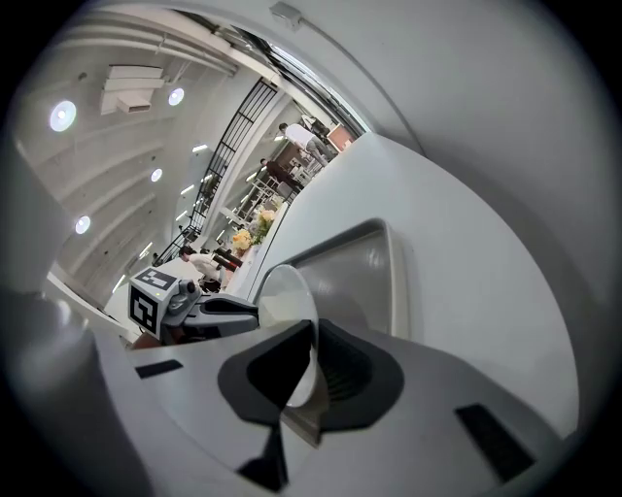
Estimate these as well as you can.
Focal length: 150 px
1. The spot at pixel 331,310 further away than the spot at pixel 315,128? Yes or no?
no
2. Give the 3D distance separating the spot at pixel 315,128 and the spot at pixel 184,306. In inches, please. Tell me briefly.
About 169 inches.
3. Depth estimate for the spot at pixel 219,125, please. In inches, please. Tell me briefly.
Roughly 135 inches.
4. what is distance of the spot at pixel 319,213 to the camera
In inches, please. Tell me briefly.
16 inches or so.
5. From where the camera is, is the spot at pixel 184,306 the more distant one compared to the spot at pixel 335,146? Yes or no?
no
6. Depth to the spot at pixel 215,330, please. In inches, please. Tell me briefly.
Roughly 6 inches from the viewpoint.
7. How far apart are the spot at pixel 319,213 and the spot at pixel 215,330 in real space, point to point? In inches, please. Tell me briefly.
approx 14 inches
8. What's the distance between the spot at pixel 335,146 and the spot at pixel 331,310? In inches, please. Answer in a sentence.
I'd say 147 inches.
